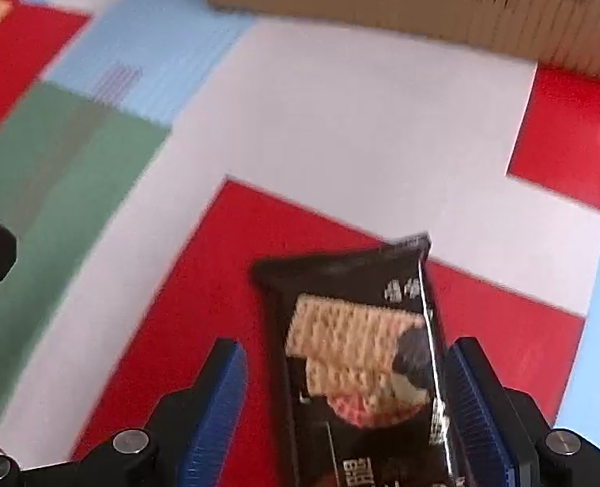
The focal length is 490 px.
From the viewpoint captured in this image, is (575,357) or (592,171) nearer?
(575,357)

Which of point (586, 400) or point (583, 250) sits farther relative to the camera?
point (583, 250)

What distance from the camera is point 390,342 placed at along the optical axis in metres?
0.15

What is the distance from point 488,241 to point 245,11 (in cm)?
17.3

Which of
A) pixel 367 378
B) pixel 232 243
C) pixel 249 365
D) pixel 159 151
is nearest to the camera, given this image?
pixel 367 378

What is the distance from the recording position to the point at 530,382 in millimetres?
151

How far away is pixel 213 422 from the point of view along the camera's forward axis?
0.09 m

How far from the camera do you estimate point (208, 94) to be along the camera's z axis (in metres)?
0.22

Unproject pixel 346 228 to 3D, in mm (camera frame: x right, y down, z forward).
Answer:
(18, -6, 183)

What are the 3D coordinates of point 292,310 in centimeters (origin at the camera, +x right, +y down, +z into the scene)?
(-0.2, 2.2, 15.9)

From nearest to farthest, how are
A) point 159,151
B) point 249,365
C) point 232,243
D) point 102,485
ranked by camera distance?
1. point 102,485
2. point 249,365
3. point 232,243
4. point 159,151

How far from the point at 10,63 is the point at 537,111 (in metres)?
0.30

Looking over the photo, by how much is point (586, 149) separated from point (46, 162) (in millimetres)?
254

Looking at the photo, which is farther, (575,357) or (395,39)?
(395,39)

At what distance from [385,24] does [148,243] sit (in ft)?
0.49

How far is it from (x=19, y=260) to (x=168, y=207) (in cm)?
7.7

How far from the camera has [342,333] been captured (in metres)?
0.15

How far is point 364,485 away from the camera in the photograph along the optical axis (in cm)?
13.0

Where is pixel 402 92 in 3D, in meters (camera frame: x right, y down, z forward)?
(0.045, -0.068, 0.208)

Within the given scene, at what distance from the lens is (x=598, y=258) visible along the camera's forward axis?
0.17 metres

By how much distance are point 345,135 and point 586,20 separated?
4.74 inches

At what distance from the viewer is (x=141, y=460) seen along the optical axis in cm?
7.5

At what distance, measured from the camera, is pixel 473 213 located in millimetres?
180
